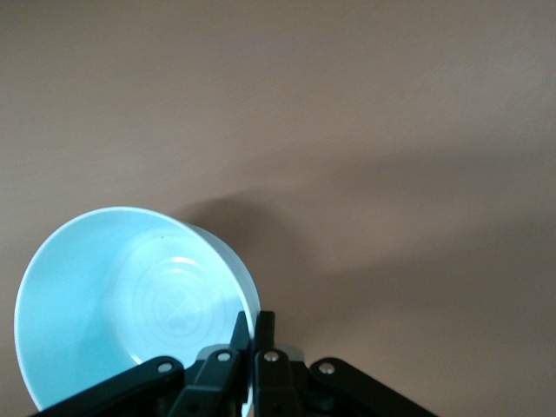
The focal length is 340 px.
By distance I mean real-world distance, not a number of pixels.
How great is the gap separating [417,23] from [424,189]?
0.313 ft

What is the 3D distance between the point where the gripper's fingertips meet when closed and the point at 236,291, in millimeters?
23

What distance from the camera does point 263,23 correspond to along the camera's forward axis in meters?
0.198

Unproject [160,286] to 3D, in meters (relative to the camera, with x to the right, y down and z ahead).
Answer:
(-0.062, 0.040, 0.174)

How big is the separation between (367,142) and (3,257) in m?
0.262

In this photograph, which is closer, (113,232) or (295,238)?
(113,232)

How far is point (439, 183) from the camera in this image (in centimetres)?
20.1

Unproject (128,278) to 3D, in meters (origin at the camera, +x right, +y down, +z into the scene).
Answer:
(-0.078, 0.035, 0.172)

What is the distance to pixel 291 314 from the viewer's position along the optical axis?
22.1 cm

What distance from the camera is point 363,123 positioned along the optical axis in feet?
0.656

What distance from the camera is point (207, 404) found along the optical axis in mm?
88

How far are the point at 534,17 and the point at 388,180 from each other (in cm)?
11.7

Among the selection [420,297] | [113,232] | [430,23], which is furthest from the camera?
[420,297]

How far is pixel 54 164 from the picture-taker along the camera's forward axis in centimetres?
22.3

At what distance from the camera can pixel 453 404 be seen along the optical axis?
222mm

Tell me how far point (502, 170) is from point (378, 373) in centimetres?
15.0

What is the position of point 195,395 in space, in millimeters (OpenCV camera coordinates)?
(-23, 51, 91)

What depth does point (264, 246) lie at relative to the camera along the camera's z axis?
0.216 m

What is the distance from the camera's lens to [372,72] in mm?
196

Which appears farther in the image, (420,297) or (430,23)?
(420,297)

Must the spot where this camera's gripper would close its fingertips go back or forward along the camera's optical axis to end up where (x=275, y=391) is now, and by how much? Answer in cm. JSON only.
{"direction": "back", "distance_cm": 7.1}

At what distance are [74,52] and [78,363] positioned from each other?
184 millimetres

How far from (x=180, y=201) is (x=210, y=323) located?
3.28 inches

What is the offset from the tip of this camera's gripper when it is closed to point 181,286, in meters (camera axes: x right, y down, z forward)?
(-0.041, -0.020, 0.010)

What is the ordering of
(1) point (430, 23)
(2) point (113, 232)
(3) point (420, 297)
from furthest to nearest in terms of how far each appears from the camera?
(3) point (420, 297) > (1) point (430, 23) > (2) point (113, 232)

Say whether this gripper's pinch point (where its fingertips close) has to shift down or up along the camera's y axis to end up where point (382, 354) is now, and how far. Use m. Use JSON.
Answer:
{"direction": "down", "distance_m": 0.035}
